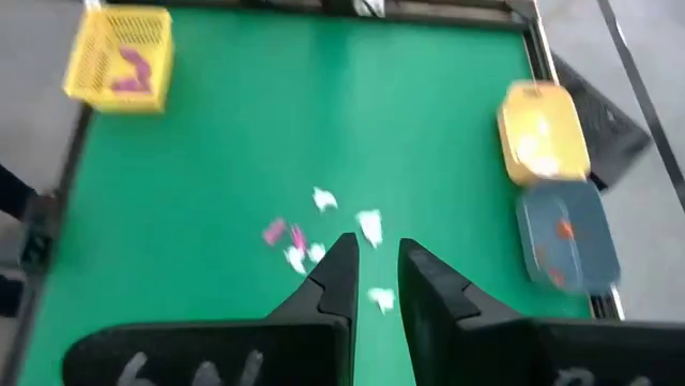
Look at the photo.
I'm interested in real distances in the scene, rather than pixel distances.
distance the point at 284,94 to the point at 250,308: 32.2 centimeters
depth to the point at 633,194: 151.8 centimeters
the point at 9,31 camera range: 136.1 centimeters
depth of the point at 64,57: 135.4 centimeters
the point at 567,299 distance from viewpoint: 48.4 centimeters
